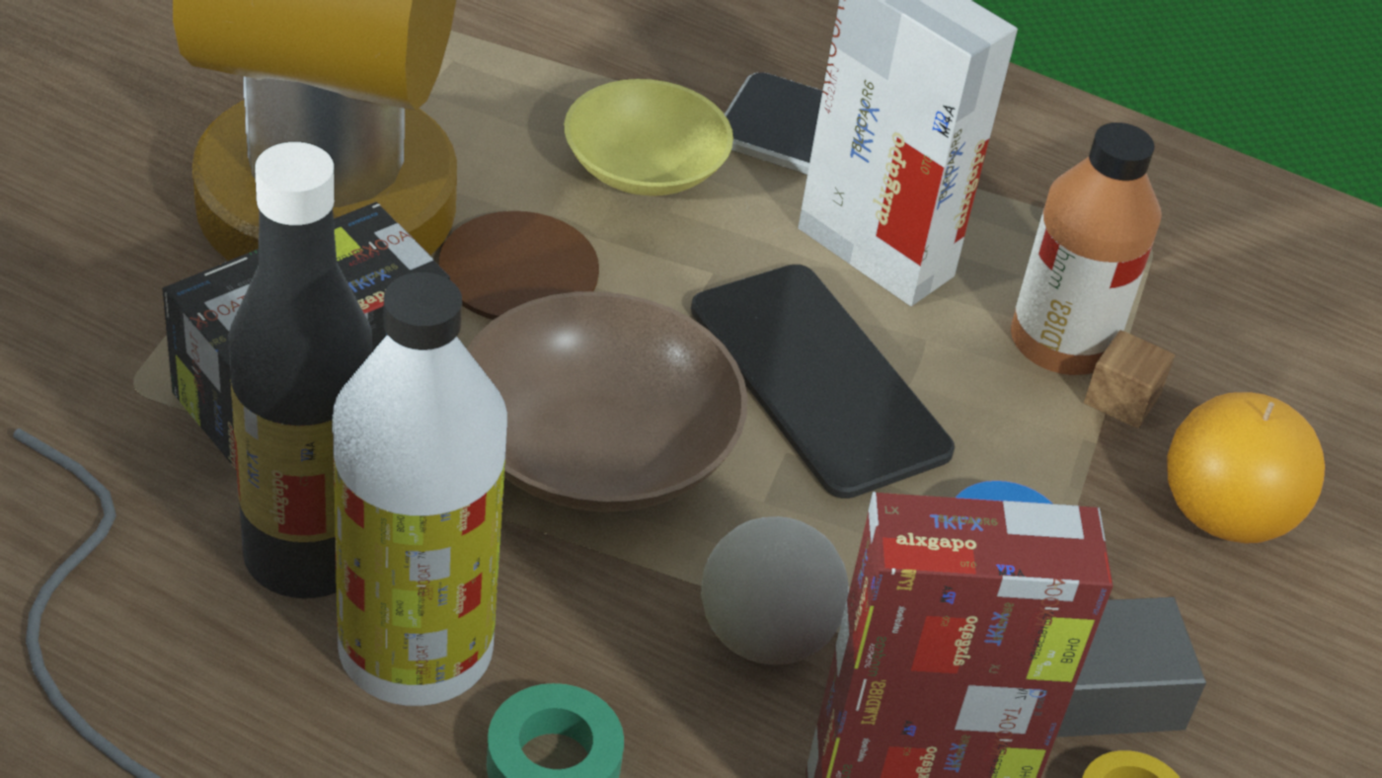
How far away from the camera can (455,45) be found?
1.296 m

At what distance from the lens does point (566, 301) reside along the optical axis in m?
1.098

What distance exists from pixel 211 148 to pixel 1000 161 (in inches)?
17.79

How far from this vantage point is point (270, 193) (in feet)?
2.768

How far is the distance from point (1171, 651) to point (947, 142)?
11.17 inches

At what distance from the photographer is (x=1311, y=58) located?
7.990ft

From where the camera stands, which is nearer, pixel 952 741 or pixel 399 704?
pixel 952 741

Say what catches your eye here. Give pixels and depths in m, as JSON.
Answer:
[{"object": "block", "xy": [1128, 378], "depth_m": 1.108}]

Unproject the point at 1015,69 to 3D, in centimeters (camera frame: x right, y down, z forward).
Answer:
(20.0, -19.7, 133.8)

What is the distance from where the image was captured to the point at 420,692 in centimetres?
95.2

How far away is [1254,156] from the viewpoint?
2298 mm

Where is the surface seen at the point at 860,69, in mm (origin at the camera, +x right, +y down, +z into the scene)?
(87, -164, 1114)

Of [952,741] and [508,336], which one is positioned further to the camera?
[508,336]

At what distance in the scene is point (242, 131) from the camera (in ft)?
3.826

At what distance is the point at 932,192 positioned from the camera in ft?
3.674

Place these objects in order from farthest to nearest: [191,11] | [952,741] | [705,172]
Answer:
[705,172]
[191,11]
[952,741]

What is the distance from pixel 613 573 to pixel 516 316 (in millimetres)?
148

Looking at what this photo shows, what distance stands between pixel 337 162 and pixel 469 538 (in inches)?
11.64
